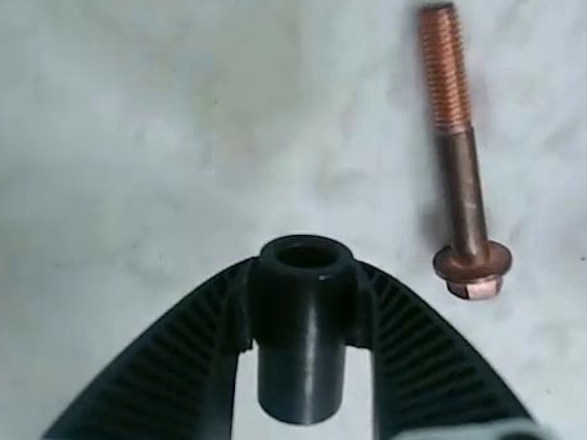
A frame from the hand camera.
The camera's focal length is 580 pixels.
Question: As seen in the photo, which lies farther from the camera: the sleeve at (306, 354) or the spot at (334, 234)?
Answer: The spot at (334, 234)

Question: Estimate the extra distance from the camera to the spot at (21, 181) compared with the spot at (403, 57). In cm, please.
Answer: 2.7 cm

Question: What's the depth of the spot at (207, 118) in this frame, in cm?
Answer: 14.8 cm

Question: Distance from camera to the spot at (147, 321): does it exceed 40 cm? Return a boolean.
Answer: False

